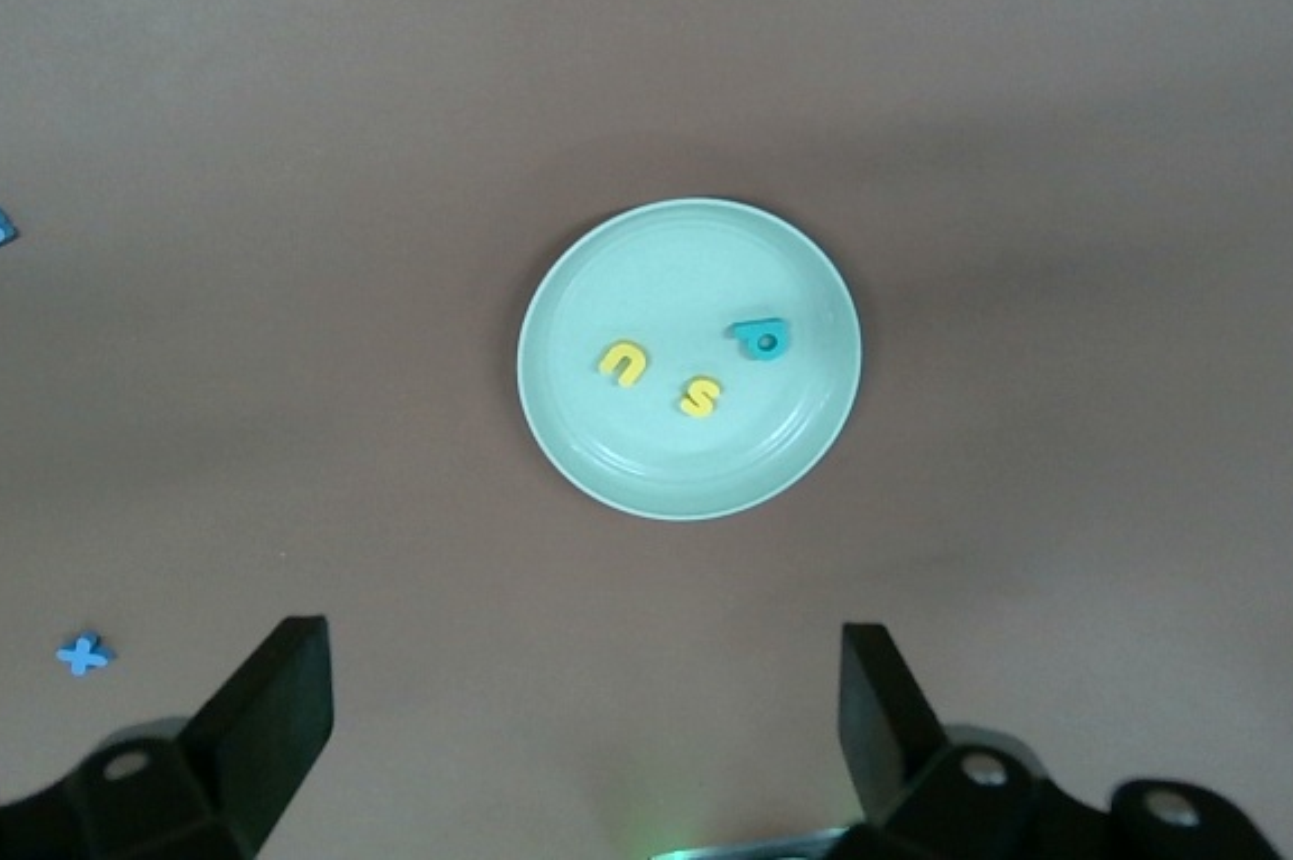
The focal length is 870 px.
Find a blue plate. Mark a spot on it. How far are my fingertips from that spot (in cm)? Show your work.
Where the fingertips would meet: at (593, 641), depth: about 16.4 cm
Blue plate: at (657, 287), depth: about 50.2 cm
Forward = object depth - fingertip depth = 50.2 - 16.4 = 33.8 cm
Right of the fingertips: about 1.5 cm
Down from the fingertips: about -8.2 cm
Straight-line distance = sqrt(forward^2 + right^2 + down^2) = sqrt(33.8^2 + 1.5^2 + (-8.2)^2) = 34.8 cm
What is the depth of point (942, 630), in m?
0.603
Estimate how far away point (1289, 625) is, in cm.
62.4
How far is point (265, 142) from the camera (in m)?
0.462
